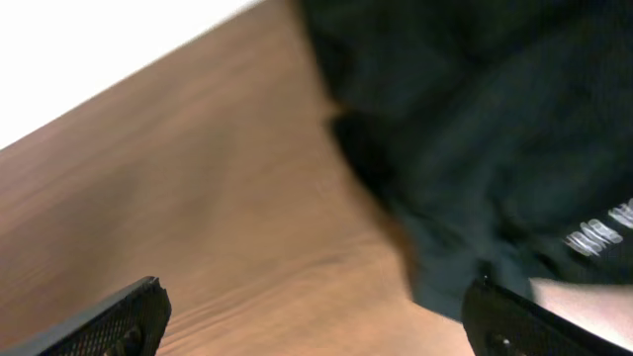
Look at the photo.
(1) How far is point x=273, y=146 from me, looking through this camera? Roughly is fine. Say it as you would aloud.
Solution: seventeen inches
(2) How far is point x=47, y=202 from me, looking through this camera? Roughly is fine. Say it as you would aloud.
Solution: nineteen inches
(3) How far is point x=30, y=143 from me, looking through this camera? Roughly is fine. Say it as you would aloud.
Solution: twenty-one inches
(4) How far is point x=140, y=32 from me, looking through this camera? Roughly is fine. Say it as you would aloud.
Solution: nineteen inches
